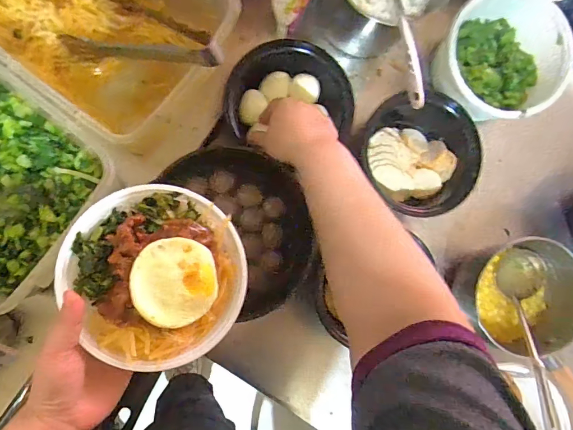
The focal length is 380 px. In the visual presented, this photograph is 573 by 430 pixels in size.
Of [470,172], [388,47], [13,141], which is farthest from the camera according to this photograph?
[388,47]

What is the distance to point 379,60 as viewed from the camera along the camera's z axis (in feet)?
2.019

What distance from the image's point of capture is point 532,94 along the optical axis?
0.615m

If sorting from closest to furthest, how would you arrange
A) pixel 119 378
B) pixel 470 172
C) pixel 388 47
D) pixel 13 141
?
pixel 119 378 → pixel 13 141 → pixel 470 172 → pixel 388 47

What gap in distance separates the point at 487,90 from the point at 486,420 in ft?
1.666

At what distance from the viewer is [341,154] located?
1.294ft

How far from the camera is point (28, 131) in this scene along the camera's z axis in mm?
417

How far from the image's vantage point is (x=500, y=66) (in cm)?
60.9

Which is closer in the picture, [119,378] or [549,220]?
[119,378]

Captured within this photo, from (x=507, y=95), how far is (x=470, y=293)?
0.285 meters

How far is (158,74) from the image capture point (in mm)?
486

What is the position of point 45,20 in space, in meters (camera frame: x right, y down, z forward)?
(-0.298, -0.238, 0.462)

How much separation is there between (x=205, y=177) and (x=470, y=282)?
386 millimetres

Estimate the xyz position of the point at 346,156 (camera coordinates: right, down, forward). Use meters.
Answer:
(0.057, -0.055, 0.393)

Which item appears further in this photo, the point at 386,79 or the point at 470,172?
the point at 386,79

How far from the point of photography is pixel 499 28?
621 millimetres

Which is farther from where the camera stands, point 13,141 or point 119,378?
point 13,141

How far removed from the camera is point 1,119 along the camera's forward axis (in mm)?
419

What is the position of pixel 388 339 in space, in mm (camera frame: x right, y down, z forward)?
(78, 98, 305)

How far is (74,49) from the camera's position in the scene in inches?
18.24

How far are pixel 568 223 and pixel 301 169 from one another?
1.613 feet

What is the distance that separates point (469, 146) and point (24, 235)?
58.4 cm

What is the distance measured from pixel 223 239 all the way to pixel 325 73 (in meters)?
0.297
